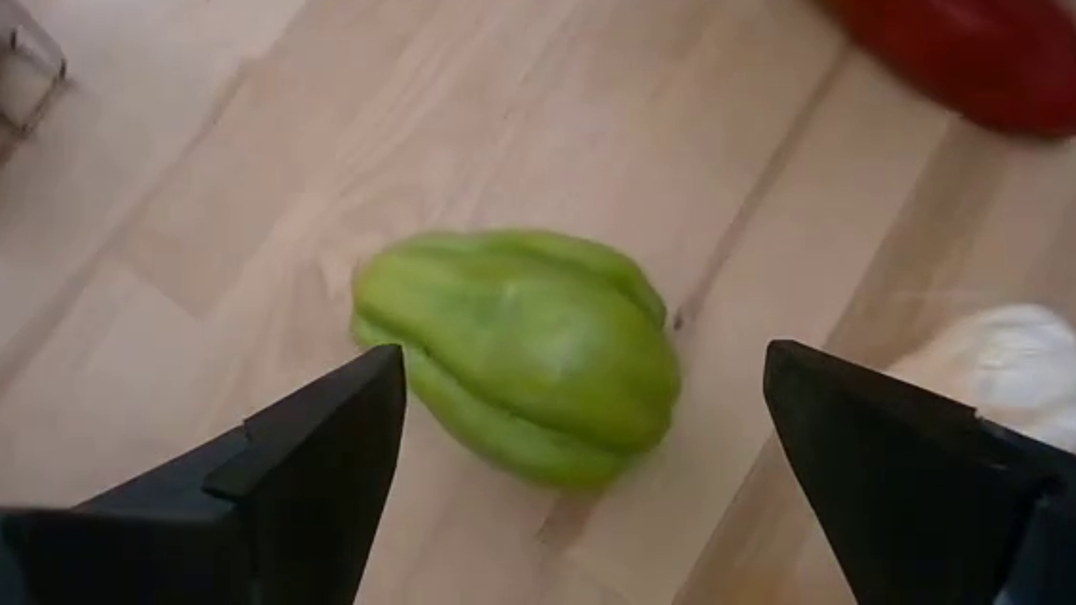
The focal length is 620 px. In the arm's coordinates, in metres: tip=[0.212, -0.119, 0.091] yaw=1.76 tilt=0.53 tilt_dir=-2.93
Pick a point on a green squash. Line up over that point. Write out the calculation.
Green squash: at (523, 355)
Where the gripper would land: (566, 377)
Gap right in the picture ≈ -0.011 m
Gap up in the picture ≈ 0.005 m
Picture right, in the arm's axes = (cos(yaw), sin(yaw)) = (cos(1.76), sin(1.76)) = (-0.188, 0.982)
Picture up, in the arm's axes = (-sin(yaw), cos(yaw)) = (-0.982, -0.188)
Move = gap right × picture right + gap up × picture up = -0.011 × (-0.188, 0.982) + 0.005 × (-0.982, -0.188) = (-0.003, -0.012) m
Target = tip + move = (0.212, -0.119) + (-0.003, -0.012) = (0.209, -0.131) m
Length of the move = √((-0.003)² + (-0.012)²) = 0.012 m
Lined up already (within 0.02 m)? 0.012 < 0.02, so yes
